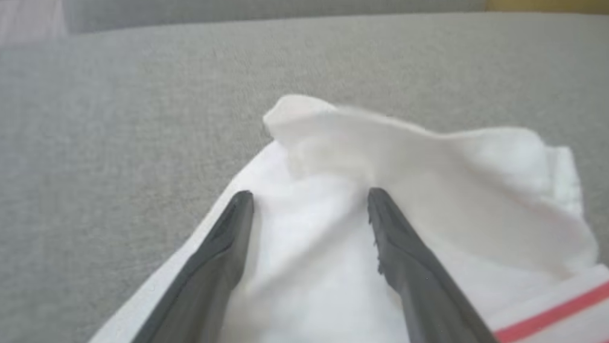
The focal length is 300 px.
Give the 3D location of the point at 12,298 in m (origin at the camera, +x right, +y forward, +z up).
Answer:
(-0.087, 0.084, -0.038)

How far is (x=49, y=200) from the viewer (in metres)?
0.10

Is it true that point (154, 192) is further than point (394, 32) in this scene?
No

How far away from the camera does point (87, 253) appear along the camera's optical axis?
94 mm

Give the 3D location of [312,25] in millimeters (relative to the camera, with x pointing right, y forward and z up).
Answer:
(5, 189, 94)

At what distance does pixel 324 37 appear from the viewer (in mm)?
181

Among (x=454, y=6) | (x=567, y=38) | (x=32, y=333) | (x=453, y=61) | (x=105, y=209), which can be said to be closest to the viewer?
(x=32, y=333)

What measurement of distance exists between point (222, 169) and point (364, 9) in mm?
332

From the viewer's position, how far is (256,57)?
0.532 feet

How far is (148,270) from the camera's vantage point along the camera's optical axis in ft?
0.31

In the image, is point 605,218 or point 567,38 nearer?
point 605,218

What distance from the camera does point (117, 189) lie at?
4.23 inches

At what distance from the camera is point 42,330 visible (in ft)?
0.27

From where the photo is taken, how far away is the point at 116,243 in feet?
0.32

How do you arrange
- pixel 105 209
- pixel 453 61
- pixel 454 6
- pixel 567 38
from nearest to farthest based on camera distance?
1. pixel 105 209
2. pixel 453 61
3. pixel 567 38
4. pixel 454 6

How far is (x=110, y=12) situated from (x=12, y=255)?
28.2 cm

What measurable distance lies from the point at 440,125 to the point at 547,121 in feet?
0.22

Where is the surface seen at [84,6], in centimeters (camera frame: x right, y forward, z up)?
(-21.6, 28.3, 16.2)

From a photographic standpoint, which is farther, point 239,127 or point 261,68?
point 261,68

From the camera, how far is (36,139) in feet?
0.38

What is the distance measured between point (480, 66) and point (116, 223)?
8.26 inches

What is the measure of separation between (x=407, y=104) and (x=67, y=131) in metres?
0.16

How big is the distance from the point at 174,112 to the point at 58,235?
64 mm
